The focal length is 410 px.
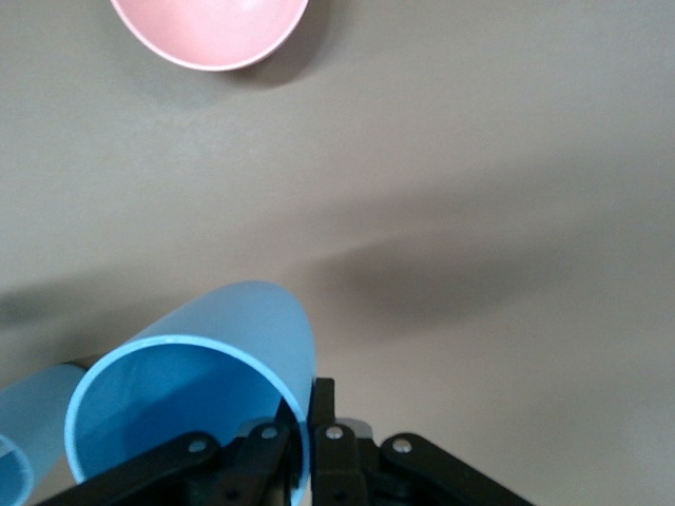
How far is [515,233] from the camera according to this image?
13.78 inches

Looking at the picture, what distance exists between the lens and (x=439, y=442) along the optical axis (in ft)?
1.321

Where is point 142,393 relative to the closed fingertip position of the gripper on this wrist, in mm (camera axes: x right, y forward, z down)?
(-69, 0, -3)

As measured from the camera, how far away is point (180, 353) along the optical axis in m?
0.194

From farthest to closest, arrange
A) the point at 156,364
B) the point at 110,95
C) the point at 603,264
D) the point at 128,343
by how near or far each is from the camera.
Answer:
1. the point at 603,264
2. the point at 110,95
3. the point at 156,364
4. the point at 128,343

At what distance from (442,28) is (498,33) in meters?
0.043

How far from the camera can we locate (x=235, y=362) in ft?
0.739

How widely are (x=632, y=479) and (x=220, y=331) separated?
1.584ft

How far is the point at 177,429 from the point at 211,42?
262mm

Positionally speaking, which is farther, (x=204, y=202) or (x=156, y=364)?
(x=204, y=202)

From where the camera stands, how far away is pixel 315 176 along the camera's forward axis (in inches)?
13.33

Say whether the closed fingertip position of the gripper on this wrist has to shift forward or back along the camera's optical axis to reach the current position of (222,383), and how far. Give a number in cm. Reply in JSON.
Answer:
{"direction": "forward", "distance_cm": 4.5}

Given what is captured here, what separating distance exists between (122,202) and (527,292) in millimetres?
361

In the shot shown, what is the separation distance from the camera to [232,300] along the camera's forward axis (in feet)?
0.553

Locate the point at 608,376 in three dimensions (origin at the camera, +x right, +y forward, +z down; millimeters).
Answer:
(255, 384, 116)

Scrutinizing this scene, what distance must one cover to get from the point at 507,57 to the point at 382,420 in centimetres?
33.7

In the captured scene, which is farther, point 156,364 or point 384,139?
point 384,139

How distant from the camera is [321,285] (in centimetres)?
36.1

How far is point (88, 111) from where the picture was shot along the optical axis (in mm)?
324

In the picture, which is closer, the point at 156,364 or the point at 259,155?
the point at 156,364

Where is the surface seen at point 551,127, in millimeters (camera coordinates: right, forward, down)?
(171, 328, -104)

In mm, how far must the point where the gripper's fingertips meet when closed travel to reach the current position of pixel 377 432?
267

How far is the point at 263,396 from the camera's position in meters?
0.209

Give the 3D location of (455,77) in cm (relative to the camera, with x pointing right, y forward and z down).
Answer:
(9.0, 32.0, -14.0)

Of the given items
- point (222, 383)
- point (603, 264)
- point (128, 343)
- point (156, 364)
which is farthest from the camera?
point (603, 264)

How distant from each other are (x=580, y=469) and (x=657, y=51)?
38.9cm

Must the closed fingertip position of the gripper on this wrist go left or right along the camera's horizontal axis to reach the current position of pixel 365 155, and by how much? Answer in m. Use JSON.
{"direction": "right", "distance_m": 0.031}
